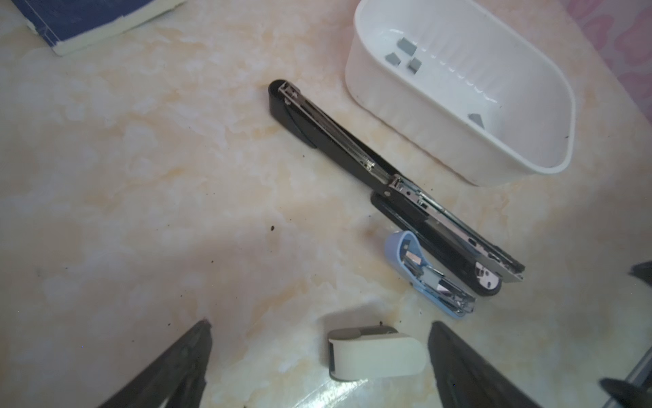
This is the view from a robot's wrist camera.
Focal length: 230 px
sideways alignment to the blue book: left by 0.214 meters
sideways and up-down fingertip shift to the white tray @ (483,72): right by 0.221 meters / up by 0.096 meters
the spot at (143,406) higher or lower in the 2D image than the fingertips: lower
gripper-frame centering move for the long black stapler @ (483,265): right by 0.160 meters / down by 0.059 meters
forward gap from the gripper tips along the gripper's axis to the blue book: 0.188 meters
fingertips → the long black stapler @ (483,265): 0.201 meters
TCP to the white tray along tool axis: 0.273 meters
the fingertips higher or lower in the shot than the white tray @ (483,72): lower
